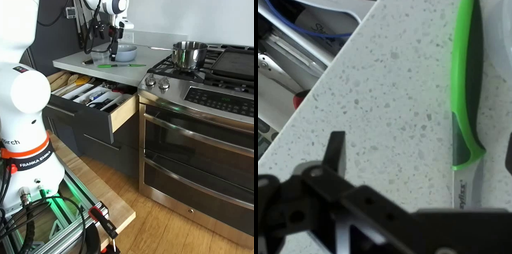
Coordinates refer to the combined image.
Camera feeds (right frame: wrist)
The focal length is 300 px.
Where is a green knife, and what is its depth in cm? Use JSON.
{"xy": [465, 99], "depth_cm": 19.9}
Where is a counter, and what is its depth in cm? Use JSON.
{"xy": [390, 106], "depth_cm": 21.2}
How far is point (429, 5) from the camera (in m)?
0.20
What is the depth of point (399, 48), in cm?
20.6
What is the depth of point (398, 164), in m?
0.22
